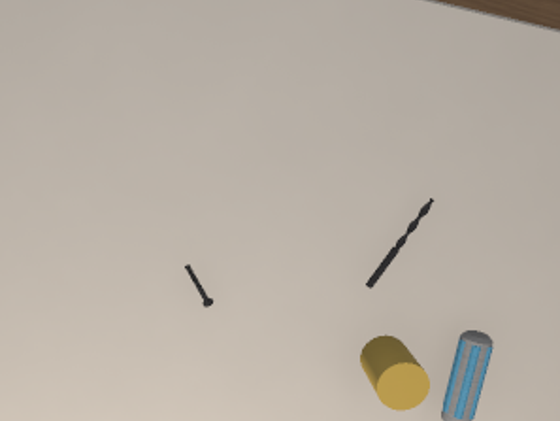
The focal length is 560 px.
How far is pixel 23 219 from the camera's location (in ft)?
1.204

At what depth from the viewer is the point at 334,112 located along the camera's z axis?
378 millimetres

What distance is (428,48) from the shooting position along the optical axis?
0.377 meters

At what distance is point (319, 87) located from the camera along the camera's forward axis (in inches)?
14.72

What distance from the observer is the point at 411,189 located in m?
0.392

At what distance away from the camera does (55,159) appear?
36.3 centimetres

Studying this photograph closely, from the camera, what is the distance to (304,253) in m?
0.392

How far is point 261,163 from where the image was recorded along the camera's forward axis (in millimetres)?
378
